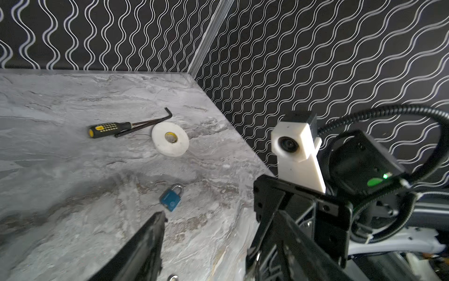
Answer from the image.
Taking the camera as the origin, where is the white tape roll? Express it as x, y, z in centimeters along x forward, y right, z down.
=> (49.0, -15.8, 3.1)
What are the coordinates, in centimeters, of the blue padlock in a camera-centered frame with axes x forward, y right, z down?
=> (37.8, -12.0, 14.9)
